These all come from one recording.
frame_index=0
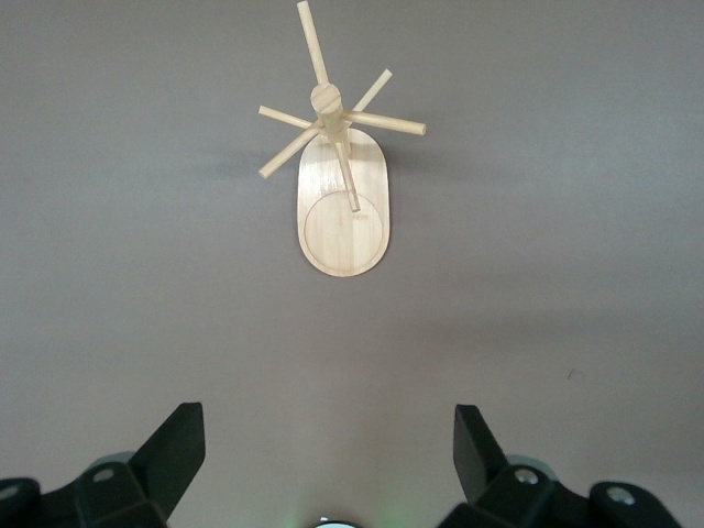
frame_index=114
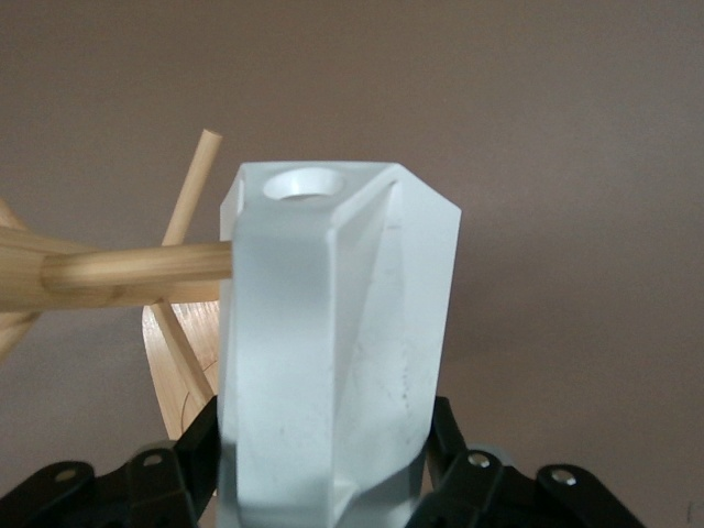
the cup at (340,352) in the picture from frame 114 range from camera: 11 cm
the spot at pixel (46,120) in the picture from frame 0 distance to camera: 63 cm
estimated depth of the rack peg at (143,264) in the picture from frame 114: 12 cm
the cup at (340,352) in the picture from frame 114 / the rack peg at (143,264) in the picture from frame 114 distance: 6 cm
